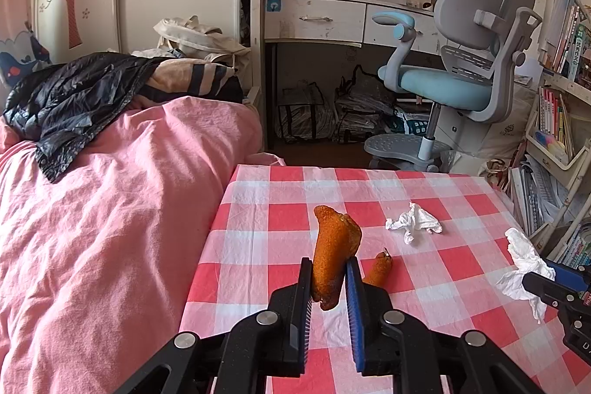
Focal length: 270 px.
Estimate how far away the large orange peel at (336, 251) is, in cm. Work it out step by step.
Actual size: about 4.2 cm
Opposite edges: (335, 305), (338, 211)
Apparent size = sqrt((338 - 335)^2 + (305 - 211)^2) = 94 px
Distance = focal length * actual size / apparent size = 270 * 4.2 / 94 = 12.1 cm
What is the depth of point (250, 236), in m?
0.34
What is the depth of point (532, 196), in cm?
78.4
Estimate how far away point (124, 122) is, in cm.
40.7
